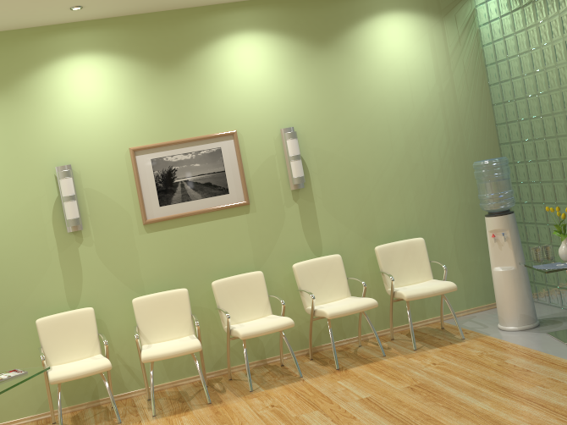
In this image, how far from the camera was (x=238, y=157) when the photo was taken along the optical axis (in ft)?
22.6

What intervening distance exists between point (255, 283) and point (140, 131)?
5.59ft

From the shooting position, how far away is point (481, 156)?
7.62m

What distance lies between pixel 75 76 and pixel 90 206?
3.76 ft

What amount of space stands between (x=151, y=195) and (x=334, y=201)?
1747 mm

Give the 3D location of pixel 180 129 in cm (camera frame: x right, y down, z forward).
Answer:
(-93, -76, 675)

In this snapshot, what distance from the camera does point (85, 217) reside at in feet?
21.4

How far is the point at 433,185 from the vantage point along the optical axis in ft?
24.5

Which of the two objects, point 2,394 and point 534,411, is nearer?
point 534,411

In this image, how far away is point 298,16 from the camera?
278 inches

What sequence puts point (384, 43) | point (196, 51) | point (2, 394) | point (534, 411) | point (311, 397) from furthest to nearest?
point (384, 43), point (196, 51), point (2, 394), point (311, 397), point (534, 411)

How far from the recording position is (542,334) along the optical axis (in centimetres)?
643

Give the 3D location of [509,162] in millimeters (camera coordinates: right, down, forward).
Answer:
(2235, -493, 7543)

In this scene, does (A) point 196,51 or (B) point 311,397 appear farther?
(A) point 196,51

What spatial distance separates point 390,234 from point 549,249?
1.55 m

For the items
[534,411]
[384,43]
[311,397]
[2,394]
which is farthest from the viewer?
[384,43]

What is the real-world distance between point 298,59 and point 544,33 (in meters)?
2.17

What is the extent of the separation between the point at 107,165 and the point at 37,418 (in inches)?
89.0

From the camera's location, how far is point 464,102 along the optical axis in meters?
7.56

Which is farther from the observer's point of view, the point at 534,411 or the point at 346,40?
the point at 346,40

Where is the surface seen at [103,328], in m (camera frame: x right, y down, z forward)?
(-1.58, 1.02, 6.57)

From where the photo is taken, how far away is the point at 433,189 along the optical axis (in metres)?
7.47

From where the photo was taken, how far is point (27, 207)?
20.9ft
